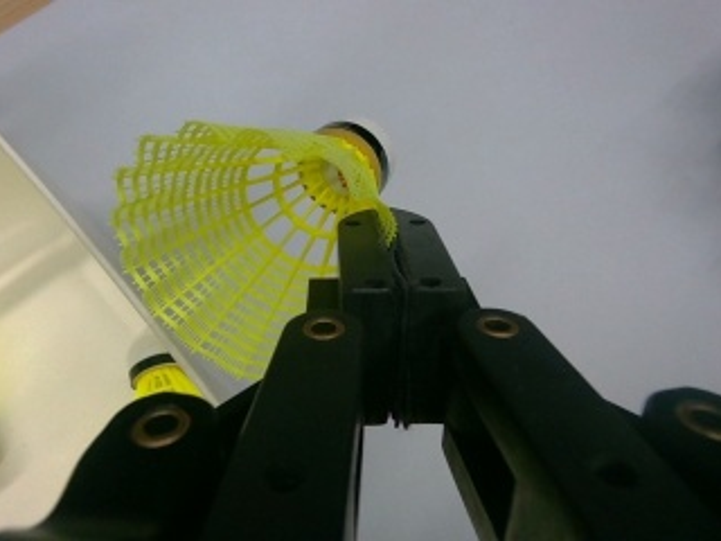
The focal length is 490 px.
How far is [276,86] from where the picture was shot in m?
0.318

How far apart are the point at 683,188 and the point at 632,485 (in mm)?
362

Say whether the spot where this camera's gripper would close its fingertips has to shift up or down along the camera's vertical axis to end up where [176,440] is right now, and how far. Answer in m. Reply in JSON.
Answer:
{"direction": "down", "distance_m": 0.019}

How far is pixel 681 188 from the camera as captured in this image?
0.344 m

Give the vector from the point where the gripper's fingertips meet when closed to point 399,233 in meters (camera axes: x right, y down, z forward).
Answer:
(0.003, -0.011, 0.008)

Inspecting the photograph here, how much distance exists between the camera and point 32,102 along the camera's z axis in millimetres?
291

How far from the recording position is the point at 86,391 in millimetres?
253

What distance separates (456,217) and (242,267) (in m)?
0.177

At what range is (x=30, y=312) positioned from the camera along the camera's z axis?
0.848ft

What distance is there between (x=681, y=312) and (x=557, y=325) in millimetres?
87

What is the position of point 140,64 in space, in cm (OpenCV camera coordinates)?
(-14.1, -13.2, 30.8)

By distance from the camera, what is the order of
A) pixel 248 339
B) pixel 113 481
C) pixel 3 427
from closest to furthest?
pixel 113 481
pixel 248 339
pixel 3 427

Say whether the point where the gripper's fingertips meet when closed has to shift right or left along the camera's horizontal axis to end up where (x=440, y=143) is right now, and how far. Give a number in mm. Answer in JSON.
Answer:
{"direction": "right", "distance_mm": 46}

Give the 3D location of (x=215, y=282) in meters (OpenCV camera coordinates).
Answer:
(-0.051, 0.004, 0.170)

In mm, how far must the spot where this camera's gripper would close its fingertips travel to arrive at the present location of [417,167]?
221

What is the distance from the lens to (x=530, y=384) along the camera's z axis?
0.216ft

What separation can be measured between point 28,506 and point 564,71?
42.4 centimetres

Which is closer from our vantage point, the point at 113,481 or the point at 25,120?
the point at 113,481

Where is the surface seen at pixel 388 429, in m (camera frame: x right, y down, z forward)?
(0.016, 0.090, 0.277)

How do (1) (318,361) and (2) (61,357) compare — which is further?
(2) (61,357)

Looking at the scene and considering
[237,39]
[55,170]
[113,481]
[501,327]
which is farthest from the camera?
[237,39]

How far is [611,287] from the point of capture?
0.318 meters

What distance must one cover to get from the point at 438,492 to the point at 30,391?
0.226 m

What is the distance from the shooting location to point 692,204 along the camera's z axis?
0.342 metres

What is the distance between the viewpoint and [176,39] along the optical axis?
1.036 feet

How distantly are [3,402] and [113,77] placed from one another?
7.89 inches
